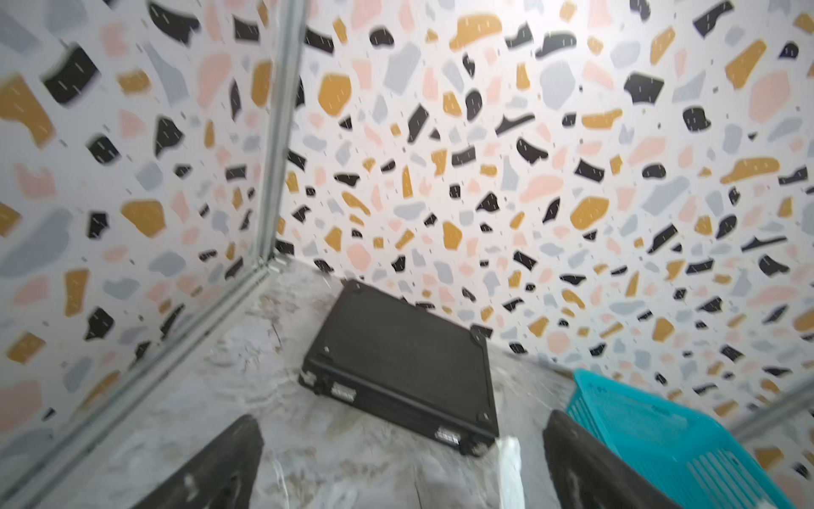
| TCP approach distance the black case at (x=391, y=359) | 25 cm. |
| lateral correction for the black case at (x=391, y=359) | Left. |
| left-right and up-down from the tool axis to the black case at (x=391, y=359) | 2 cm to the left; 22 cm down. |
